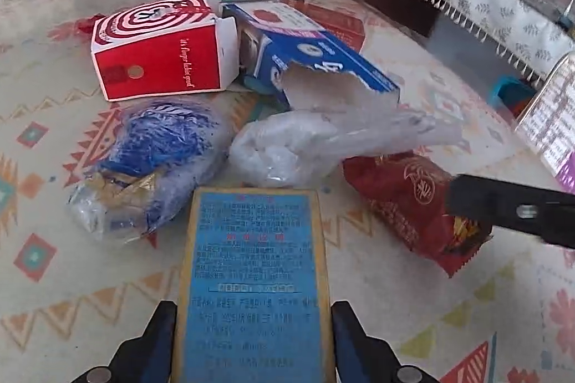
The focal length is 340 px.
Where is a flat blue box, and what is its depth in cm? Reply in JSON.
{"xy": [253, 274], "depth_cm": 12.1}
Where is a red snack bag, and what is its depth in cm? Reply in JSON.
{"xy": [413, 208], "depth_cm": 14.4}
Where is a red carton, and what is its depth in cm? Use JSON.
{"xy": [164, 52], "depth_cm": 17.8}
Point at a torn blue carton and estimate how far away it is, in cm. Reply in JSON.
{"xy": [314, 64], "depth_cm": 16.0}
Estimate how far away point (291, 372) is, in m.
0.10
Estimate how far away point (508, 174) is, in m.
0.23
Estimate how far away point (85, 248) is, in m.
0.14
